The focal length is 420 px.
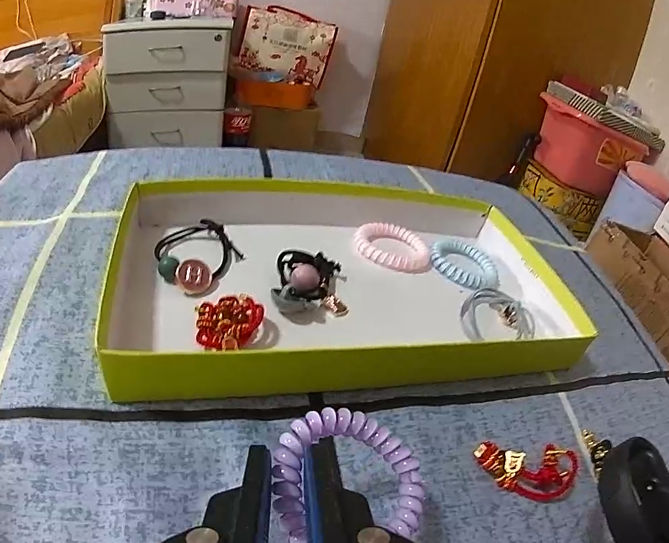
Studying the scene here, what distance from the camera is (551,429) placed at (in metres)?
0.195

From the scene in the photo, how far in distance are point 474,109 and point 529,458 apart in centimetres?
102.1

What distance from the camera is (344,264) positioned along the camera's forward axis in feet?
0.863

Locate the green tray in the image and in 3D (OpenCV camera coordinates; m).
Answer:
[346, 369], at (0.005, 0.041, 0.172)

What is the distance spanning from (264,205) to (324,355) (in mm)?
146

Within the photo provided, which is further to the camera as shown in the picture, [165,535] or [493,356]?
[493,356]

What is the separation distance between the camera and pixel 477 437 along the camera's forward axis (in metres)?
0.180

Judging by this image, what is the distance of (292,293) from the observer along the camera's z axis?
21.2 cm

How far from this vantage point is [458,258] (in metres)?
0.303

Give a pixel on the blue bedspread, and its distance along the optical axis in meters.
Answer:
(56,494), 0.113 meters

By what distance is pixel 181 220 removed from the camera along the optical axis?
0.262 m

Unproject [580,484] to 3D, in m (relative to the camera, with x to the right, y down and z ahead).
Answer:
(0.135, 0.103, 0.170)

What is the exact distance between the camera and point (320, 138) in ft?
5.901

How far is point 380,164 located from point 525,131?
0.854m

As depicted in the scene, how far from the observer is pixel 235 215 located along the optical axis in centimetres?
27.4

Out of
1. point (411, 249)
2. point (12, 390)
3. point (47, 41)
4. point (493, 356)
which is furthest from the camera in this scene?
point (47, 41)

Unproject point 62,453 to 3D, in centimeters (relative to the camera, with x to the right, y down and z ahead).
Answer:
(-10.7, 6.8, 12.6)

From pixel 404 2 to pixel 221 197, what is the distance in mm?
1492

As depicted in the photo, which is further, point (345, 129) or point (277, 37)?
point (345, 129)
